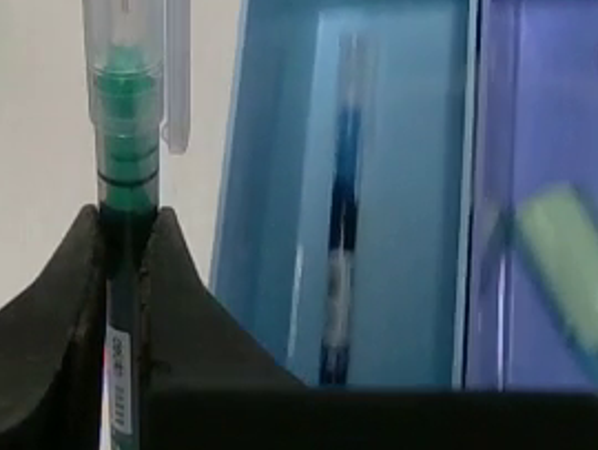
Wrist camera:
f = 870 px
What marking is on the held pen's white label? A barcode with small print
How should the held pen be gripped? Grip it firmly but gently around the barrel so it doesn't slip or crack.
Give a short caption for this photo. A gripper holds a pen beside two colored bins.
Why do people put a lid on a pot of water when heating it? It traps heat so the water boils sooner.
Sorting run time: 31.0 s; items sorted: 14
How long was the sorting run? 31.0 seconds
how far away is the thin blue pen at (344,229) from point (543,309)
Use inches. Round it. 3 inches
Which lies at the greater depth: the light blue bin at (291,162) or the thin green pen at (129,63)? the light blue bin
